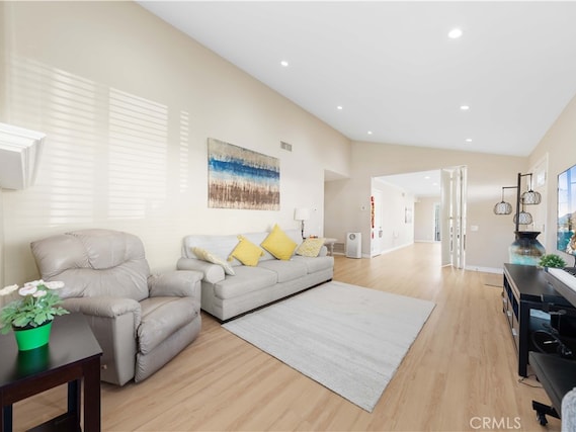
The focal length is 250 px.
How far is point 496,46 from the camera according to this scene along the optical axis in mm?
2184

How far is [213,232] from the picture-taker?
11.9 ft

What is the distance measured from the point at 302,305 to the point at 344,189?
188 inches

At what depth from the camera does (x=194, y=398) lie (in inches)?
62.6

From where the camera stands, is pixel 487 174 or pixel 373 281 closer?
pixel 373 281

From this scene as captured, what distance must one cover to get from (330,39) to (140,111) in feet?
7.52

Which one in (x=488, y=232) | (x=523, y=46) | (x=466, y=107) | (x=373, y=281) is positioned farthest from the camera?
(x=488, y=232)

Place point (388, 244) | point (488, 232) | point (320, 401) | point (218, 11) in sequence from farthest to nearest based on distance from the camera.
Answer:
point (388, 244) > point (488, 232) > point (218, 11) > point (320, 401)

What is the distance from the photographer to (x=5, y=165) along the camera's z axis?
125cm

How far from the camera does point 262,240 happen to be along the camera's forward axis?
402 cm

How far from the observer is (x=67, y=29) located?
225cm

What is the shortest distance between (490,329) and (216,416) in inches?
111

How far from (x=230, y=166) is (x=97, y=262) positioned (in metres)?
2.21

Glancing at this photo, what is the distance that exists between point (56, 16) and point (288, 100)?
11.4ft

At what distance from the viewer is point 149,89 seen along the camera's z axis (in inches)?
113

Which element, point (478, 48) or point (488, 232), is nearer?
point (478, 48)

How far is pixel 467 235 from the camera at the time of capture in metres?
5.55

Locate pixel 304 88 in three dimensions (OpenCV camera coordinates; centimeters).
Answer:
(28, -222, 429)

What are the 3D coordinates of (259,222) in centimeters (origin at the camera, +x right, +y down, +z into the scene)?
(-51, 11, 438)

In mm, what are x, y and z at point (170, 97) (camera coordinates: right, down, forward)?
(-1472, -1482, 3071)

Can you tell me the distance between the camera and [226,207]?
12.4 feet

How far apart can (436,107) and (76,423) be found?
4.89 m
